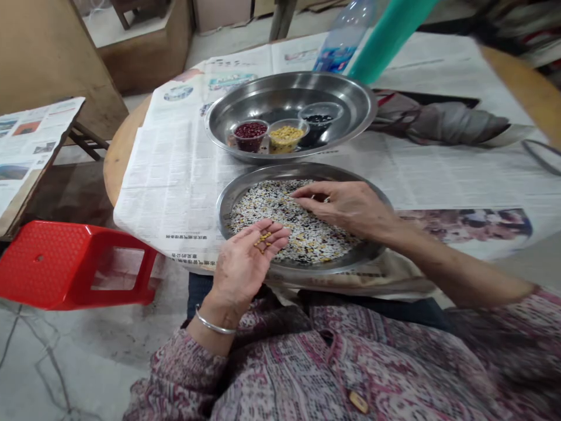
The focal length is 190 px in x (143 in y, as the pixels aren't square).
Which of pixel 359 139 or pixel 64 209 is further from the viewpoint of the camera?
pixel 64 209

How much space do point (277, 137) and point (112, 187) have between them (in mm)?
389

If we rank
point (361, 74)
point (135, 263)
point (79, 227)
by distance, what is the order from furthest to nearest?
point (135, 263), point (361, 74), point (79, 227)

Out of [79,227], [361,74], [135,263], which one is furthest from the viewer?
[135,263]

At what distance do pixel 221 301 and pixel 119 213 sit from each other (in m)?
0.321

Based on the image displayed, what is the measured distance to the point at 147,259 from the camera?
61.5cm

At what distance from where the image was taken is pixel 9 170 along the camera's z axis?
1.127 ft

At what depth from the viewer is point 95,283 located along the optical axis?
2.054ft

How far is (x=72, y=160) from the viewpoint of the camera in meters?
0.938

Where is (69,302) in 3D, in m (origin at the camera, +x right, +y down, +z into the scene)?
(-0.475, 0.310, 0.279)

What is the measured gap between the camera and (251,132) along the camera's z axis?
0.373 metres

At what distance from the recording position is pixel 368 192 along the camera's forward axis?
1.020 ft

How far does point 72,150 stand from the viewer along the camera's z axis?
0.950m

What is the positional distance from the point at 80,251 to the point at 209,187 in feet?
1.365

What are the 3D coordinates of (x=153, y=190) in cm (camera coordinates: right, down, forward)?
(-26.2, -6.4, 35.7)

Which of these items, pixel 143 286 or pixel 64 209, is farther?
pixel 64 209

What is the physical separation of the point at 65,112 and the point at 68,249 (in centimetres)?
82.5

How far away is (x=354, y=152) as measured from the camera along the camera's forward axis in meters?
0.471

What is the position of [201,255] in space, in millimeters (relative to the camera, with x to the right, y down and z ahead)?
(-126, 107, 318)

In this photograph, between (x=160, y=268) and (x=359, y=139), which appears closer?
(x=359, y=139)

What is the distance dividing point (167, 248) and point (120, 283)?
72.1 centimetres

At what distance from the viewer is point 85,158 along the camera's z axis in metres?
0.938

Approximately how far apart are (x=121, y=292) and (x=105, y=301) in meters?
0.074
